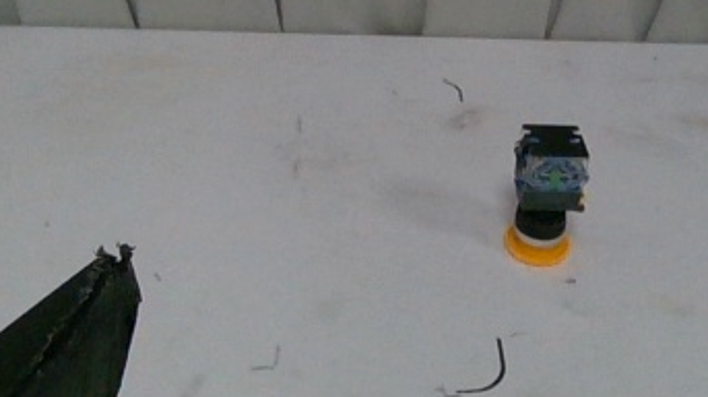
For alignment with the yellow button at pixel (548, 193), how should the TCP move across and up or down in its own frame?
right by 7.9 cm, down by 20.1 cm
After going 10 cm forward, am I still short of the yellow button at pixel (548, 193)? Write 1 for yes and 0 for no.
1
